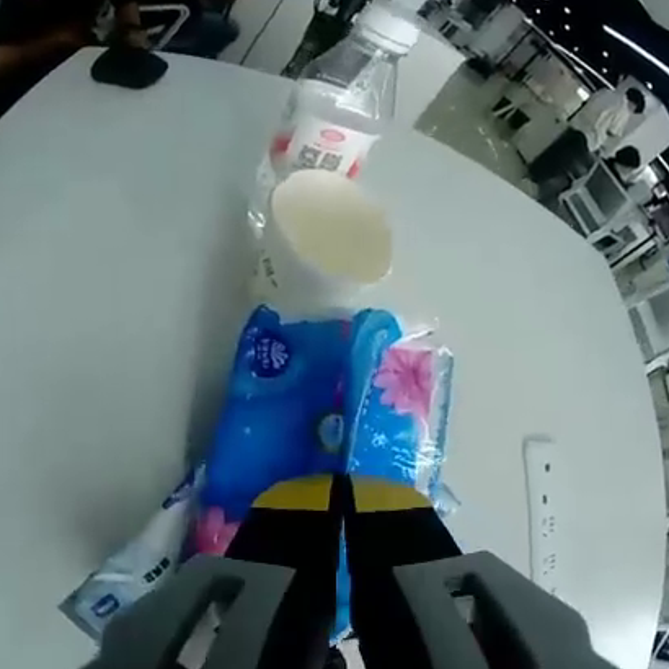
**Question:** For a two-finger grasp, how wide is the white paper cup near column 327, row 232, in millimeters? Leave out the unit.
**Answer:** 65

